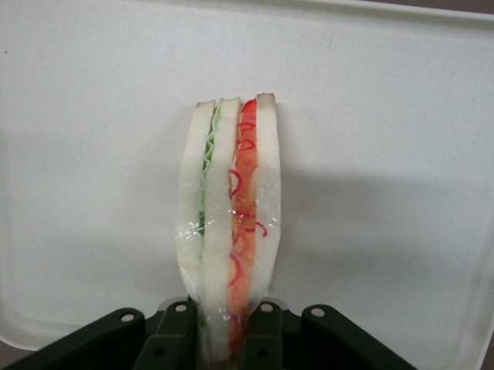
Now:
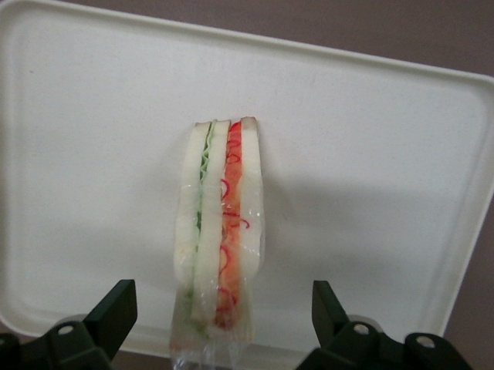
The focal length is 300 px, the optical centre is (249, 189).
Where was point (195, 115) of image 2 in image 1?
[195, 91]
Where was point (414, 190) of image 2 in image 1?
[454, 165]
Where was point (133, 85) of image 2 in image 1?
[121, 61]
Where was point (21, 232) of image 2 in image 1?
[9, 236]
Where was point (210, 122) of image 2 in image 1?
[214, 101]
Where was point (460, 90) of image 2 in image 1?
out of view
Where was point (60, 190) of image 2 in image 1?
[49, 187]
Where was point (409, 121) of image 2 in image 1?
[446, 84]
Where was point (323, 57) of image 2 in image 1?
[341, 13]
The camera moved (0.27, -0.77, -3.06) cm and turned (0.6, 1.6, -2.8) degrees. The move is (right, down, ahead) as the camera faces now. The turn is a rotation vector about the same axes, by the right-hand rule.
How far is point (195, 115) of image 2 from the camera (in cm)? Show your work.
Same point in image 1: (195, 91)
Lens distortion: small
Corrected for the turn = (195, 91) rotated by (-0.6, -1.6, 2.8) degrees = (191, 91)
Parallax in y = 91 - 115 = -24 px
Pixels from centre = 91 - 189 = -98 px
Depth = (focal length * move down - pixels from centre * move ahead) / parallax = (300 * (-0.77) - (-98) * (-3.06)) / (-24) = (-231 - 299.88) / (-24) = -530.88 / (-24) = 22.1 cm
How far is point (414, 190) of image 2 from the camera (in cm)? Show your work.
Same point in image 1: (454, 165)
Lens distortion: small
Corrected for the turn = (454, 165) rotated by (-0.6, -1.6, 2.8) degrees = (443, 178)
Parallax in x = 443 - 414 = 29 px
Pixels from centre = 443 - 249 = 194 px
Depth = (focal length * move right - pixels from centre * move ahead) / parallax = (300 * 0.27 - 194 * (-3.06)) / 29 = (81 - (-593.64)) / 29 = 674.64 / 29 = 23.3 cm
